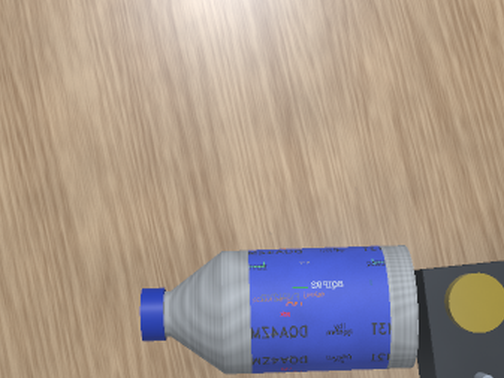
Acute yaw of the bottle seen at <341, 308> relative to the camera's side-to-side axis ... 2 deg
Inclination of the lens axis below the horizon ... 85 deg
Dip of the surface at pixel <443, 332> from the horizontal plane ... 0 deg
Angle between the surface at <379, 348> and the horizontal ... 40 deg
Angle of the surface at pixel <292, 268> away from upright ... 47 deg
